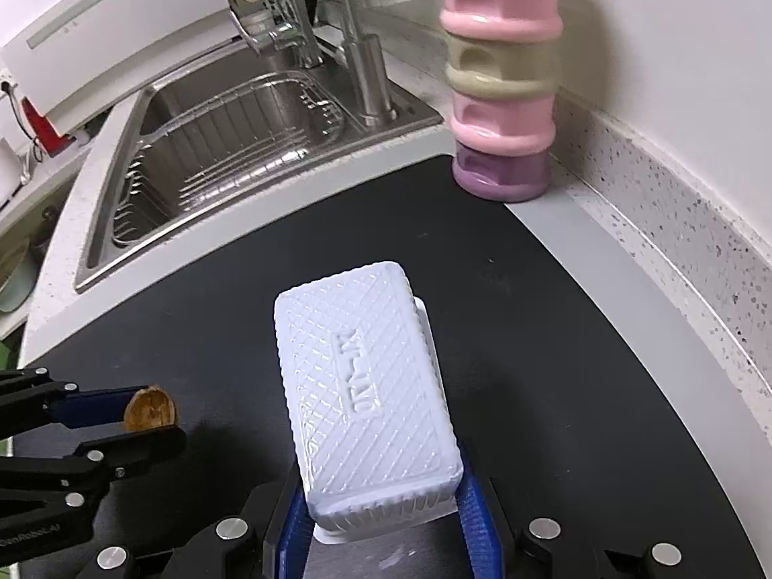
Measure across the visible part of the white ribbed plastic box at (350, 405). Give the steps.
Physical size: about 4.0 cm
Endpoints: (290, 420), (442, 383)
Size in the image = sqrt((442 - 290)^2 + (420 - 383)^2) = 156 px
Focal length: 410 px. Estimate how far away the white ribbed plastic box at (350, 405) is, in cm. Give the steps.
Depth = focal length * physical size / size in the image = 410 * 4.0 / 156 = 10.5 cm
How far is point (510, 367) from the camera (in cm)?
20.9
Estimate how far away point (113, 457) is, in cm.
14.2
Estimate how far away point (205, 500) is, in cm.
19.7
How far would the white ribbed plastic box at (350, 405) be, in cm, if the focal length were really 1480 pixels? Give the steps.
Depth = focal length * physical size / size in the image = 1480 * 4.0 / 156 = 37.9 cm
